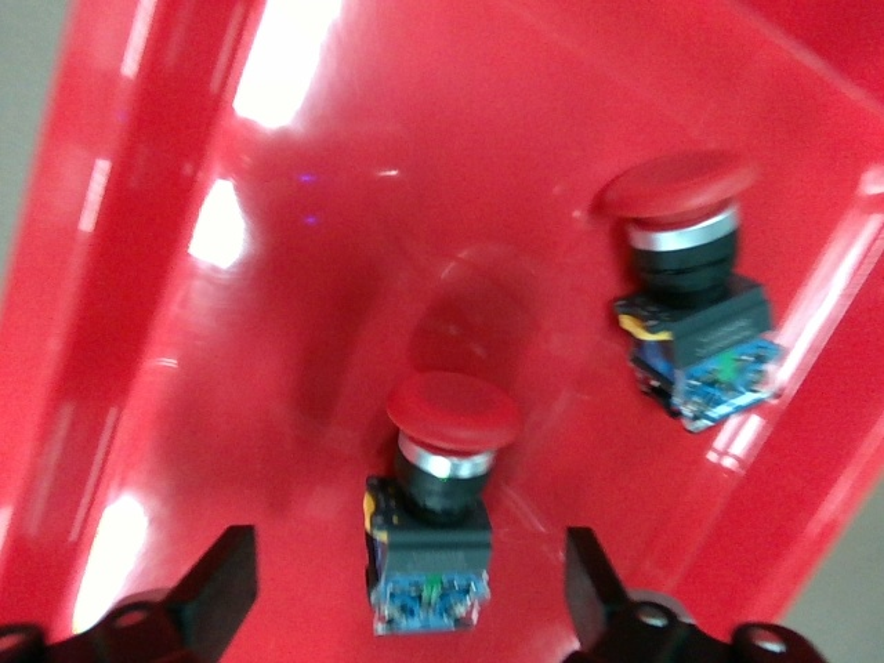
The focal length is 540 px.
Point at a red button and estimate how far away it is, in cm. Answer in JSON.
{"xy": [456, 413], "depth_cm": 14.5}
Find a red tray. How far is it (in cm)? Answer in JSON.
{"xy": [301, 203], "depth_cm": 14.6}
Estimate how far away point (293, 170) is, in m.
0.143
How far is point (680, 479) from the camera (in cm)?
20.4
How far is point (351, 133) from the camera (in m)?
0.143
